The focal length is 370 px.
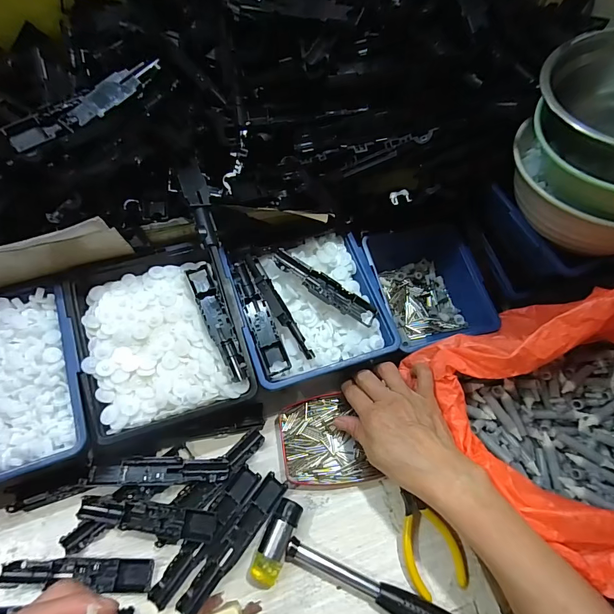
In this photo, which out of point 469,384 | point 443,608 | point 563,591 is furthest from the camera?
point 469,384

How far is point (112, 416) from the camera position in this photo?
31.5 cm

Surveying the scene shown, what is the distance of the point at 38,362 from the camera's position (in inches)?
12.38

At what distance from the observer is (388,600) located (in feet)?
0.966

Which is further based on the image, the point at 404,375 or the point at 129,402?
the point at 404,375

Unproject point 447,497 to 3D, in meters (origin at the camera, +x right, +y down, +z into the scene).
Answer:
(0.106, 0.144, 0.278)

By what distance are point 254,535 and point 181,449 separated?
0.103 m

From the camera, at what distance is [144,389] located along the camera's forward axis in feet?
1.082

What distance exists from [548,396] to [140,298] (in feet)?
1.324

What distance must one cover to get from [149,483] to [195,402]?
81mm

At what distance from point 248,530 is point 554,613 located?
0.749ft

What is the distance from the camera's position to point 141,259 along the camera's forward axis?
1.189 ft

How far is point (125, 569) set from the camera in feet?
0.992

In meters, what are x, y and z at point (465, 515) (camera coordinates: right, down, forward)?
(0.117, 0.154, 0.272)

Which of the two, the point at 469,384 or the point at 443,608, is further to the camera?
the point at 469,384

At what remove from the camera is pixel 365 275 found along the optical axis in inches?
15.35

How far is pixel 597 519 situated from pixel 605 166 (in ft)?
0.894

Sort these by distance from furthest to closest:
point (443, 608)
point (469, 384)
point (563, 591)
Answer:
point (469, 384), point (443, 608), point (563, 591)

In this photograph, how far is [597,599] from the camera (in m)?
0.249

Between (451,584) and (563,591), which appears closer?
(563,591)

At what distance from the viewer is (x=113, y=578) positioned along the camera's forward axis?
0.298m

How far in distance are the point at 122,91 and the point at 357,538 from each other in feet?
1.489

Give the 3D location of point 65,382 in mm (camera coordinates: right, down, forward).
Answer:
(-209, 65, 317)
